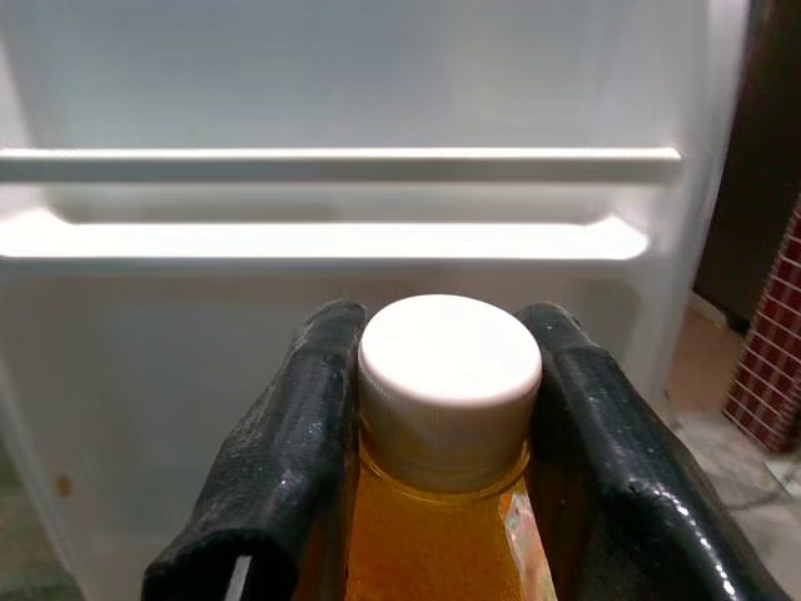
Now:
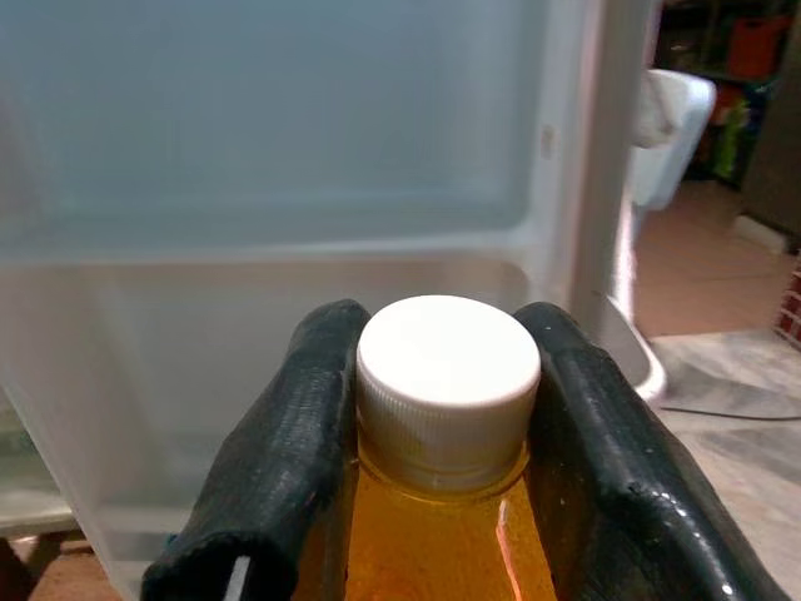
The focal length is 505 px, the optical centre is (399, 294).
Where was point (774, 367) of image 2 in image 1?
[724, 451]
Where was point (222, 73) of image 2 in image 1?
hidden
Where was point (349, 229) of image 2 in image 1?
hidden
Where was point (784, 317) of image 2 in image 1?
[730, 400]
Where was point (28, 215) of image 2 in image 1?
[151, 489]
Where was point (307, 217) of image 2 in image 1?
hidden
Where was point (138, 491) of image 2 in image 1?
out of view
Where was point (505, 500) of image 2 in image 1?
moved
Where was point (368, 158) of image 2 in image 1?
hidden
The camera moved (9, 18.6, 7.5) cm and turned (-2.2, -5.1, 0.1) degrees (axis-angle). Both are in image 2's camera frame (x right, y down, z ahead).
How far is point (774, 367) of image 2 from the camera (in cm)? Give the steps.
Same point in image 1: (724, 451)
Lens distortion: small
Without the rotation = (724, 451) rotated by (2.2, 5.1, -0.1) degrees = (788, 439)
Parallax in y = 439 - 367 = 72 px
Pixels from centre = 439 - 294 = 145 px
Depth = (focal length × move down - pixels from centre × move ahead) / parallax = (505 × 18.6 - 145 × 7.5) / 72 = (9393 - 1087.5) / 72 = 8305.5 / 72 = 115.4 cm
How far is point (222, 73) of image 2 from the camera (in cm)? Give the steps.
Same point in image 1: hidden, so can't triangulate
Depth by eye ≈ 29.6 cm
